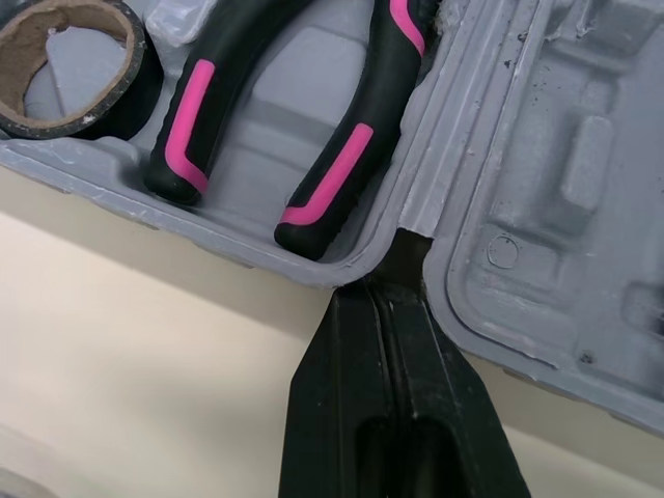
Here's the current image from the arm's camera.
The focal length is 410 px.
pixel [194, 423] camera distance = 97 millimeters.
pixel [149, 141] → pixel [194, 423] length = 70 millimeters.
which nearer pixel [542, 375] or pixel [149, 141] = Pixel [542, 375].
farther one between pixel [22, 50] and pixel [474, 374] = Pixel [22, 50].
depth reading for pixel [99, 341] = 102 millimeters.
pixel [140, 431] depth estimate = 97 millimeters.
